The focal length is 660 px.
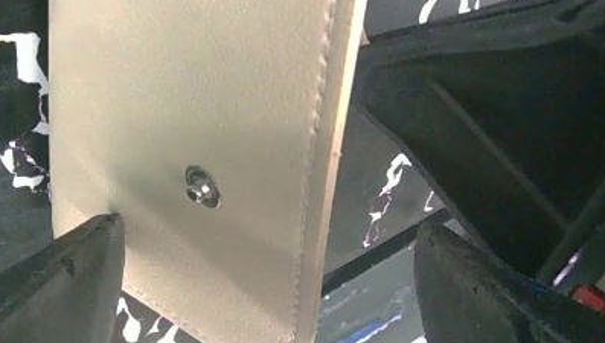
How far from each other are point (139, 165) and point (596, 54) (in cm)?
9.5

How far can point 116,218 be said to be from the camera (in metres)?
0.148

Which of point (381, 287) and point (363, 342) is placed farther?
point (363, 342)

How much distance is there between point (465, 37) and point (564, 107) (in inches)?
1.04

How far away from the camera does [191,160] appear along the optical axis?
0.132m

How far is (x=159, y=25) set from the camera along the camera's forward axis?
121mm

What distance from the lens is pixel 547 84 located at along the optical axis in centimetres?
13.6

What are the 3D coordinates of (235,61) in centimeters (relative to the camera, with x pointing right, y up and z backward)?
(-1.2, 1.9, -11.5)

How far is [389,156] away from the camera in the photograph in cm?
27.4

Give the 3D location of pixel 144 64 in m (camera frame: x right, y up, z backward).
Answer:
(-0.031, 0.021, -0.128)

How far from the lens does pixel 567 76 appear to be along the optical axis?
0.132 metres

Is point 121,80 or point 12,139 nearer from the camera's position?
point 121,80

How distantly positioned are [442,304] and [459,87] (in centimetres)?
5.2

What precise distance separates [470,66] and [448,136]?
20mm

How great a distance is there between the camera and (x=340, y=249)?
0.997 ft

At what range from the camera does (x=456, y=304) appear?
12.0 centimetres

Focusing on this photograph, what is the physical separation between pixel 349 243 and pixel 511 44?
0.180m

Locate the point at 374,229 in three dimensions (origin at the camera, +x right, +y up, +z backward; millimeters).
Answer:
(33, -27, -311)

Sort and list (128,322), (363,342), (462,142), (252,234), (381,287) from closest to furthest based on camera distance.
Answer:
1. (252,234)
2. (462,142)
3. (128,322)
4. (381,287)
5. (363,342)

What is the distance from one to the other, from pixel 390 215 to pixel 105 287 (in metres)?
0.194

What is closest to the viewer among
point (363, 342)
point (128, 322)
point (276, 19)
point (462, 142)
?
point (276, 19)

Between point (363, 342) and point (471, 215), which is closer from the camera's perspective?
point (471, 215)

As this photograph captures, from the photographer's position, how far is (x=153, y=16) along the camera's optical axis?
0.397ft
